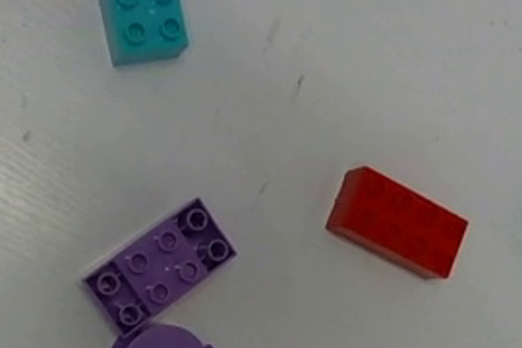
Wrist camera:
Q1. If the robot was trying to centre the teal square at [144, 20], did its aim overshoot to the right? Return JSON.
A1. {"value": "yes"}

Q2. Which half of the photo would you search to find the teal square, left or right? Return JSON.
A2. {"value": "left"}

